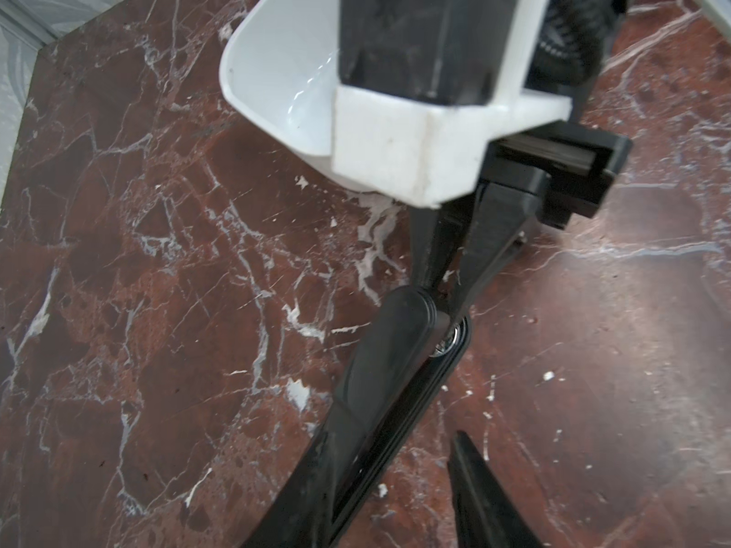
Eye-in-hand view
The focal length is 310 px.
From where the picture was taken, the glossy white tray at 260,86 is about 25.6 cm away.
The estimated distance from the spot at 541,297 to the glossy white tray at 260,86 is 25.8 cm.
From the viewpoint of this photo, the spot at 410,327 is 13.4 cm away.
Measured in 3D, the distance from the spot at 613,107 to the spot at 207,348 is 33.7 cm.
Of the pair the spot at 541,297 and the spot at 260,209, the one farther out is the spot at 260,209.
